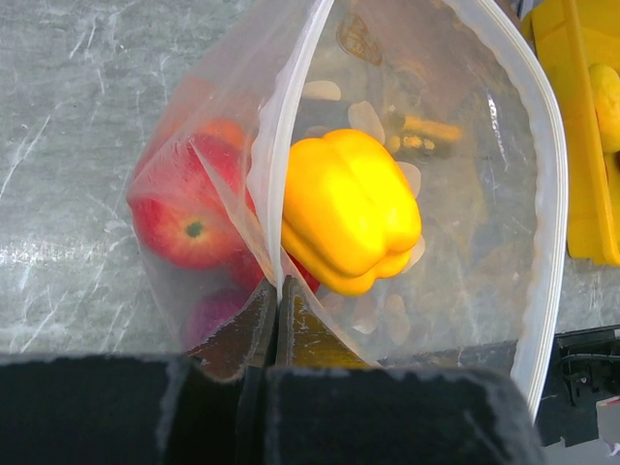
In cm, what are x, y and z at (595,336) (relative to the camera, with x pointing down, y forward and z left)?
(13.5, 54.4, -37.0)

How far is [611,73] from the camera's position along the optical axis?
549 mm

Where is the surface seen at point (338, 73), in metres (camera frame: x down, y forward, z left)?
(-0.075, 0.197, -0.013)

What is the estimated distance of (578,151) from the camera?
20.38 inches

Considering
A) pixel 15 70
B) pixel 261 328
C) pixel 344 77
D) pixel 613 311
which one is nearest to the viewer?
pixel 261 328

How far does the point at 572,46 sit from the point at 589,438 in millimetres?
479

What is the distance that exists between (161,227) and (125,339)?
0.422 ft

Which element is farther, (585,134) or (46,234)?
(585,134)

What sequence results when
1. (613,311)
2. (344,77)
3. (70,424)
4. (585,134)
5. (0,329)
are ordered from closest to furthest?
(70,424) → (344,77) → (0,329) → (585,134) → (613,311)

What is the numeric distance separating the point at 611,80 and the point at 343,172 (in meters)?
0.527

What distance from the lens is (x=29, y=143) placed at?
0.946 ft

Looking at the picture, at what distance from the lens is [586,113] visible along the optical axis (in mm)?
504

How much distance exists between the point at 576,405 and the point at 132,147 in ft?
1.856

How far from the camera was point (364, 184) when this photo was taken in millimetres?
216

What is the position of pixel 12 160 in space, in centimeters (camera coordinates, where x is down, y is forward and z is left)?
(-5.0, 28.2, 20.6)

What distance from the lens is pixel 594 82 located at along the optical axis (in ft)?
1.797

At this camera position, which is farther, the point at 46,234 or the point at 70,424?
the point at 46,234

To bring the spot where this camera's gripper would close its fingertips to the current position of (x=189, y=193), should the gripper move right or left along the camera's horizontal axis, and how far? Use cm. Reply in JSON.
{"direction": "left", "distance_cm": 5.0}

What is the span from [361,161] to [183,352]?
0.202 meters

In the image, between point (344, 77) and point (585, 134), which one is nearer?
point (344, 77)

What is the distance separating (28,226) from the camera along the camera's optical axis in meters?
0.281

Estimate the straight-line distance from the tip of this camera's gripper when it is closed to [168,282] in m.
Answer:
0.192

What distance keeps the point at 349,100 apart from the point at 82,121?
0.211m

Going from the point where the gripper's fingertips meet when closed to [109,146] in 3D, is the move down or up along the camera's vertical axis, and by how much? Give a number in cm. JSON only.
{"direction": "up", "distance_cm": 8.3}

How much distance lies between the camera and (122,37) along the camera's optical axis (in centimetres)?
32.8

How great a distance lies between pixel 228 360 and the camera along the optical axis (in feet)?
0.248

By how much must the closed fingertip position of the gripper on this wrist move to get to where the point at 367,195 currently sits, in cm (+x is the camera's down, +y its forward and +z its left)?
(-3.7, 6.5, -3.8)
